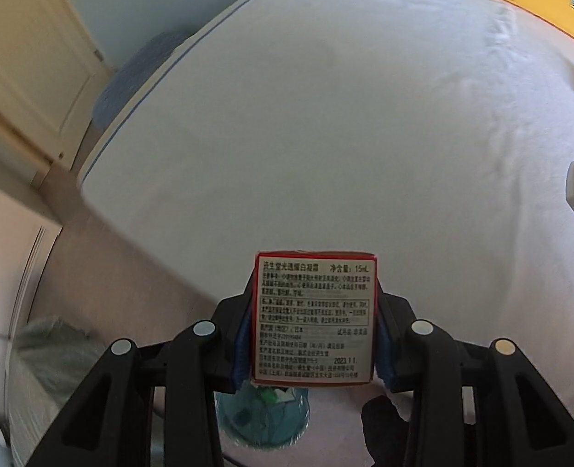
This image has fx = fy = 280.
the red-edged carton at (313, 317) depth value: 8 cm
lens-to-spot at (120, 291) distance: 101 cm
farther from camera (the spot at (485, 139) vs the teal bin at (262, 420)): the teal bin at (262, 420)
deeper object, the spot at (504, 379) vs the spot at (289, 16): the spot at (289, 16)
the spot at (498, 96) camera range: 20 cm
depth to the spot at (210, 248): 20 cm
